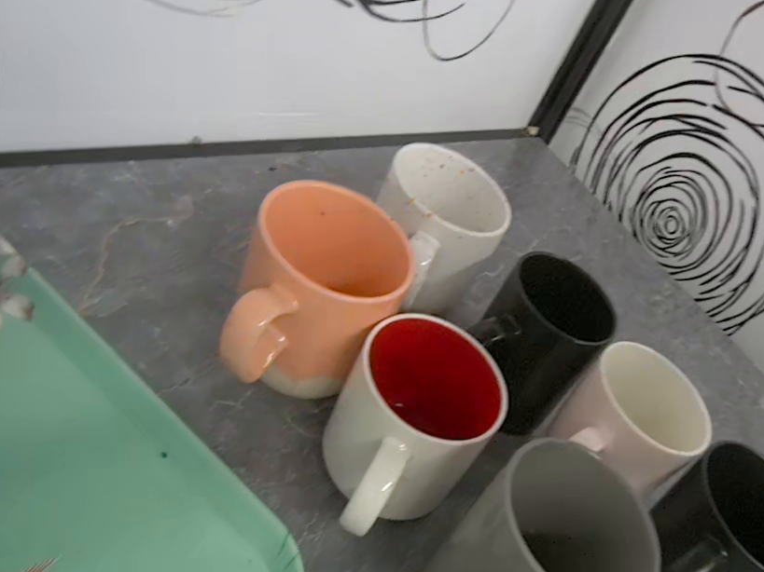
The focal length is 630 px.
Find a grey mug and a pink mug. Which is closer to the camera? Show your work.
Grey mug: at (572, 532), depth ≈ 33.5 cm
Pink mug: at (329, 261), depth ≈ 39.3 cm
Comparison: 33.5 < 39.3
Closer: grey mug
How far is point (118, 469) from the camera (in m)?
0.31
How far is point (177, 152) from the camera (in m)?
0.48
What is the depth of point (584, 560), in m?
0.33
